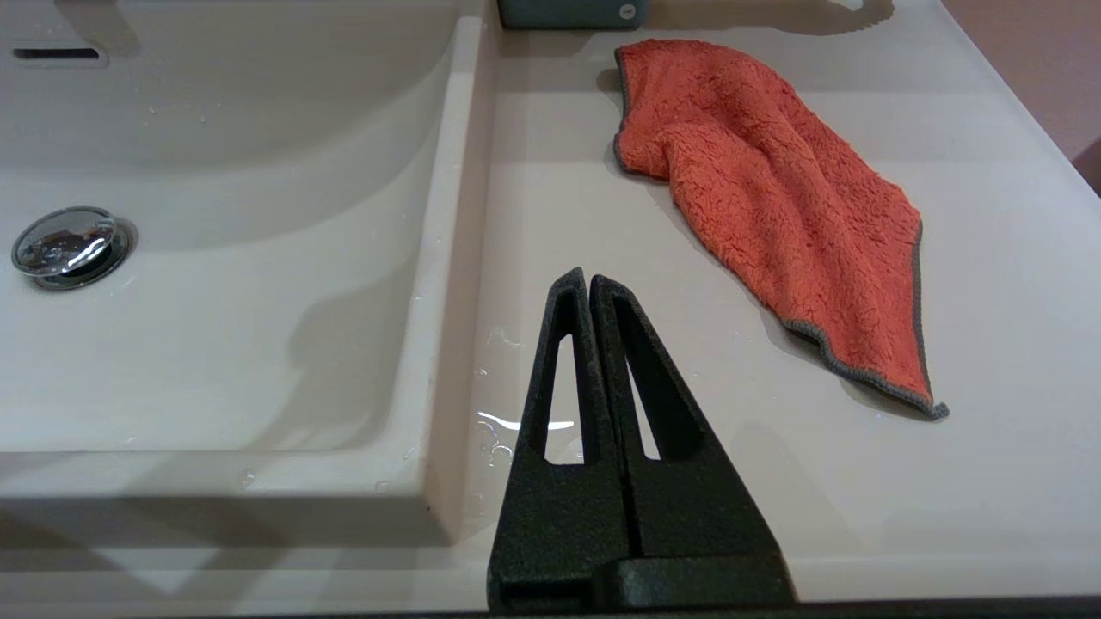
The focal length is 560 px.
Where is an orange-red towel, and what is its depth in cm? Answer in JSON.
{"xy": [773, 207], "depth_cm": 30.1}
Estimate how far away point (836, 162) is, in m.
0.32
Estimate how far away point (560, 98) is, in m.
0.38
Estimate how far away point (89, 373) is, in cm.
32.6
